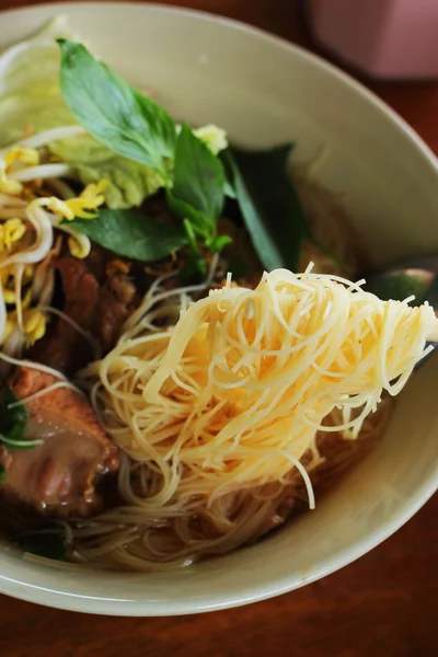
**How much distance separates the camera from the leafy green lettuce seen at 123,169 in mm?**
358 millimetres

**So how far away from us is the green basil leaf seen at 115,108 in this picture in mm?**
343 millimetres

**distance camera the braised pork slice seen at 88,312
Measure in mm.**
347 millimetres

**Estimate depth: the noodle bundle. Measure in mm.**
299 millimetres

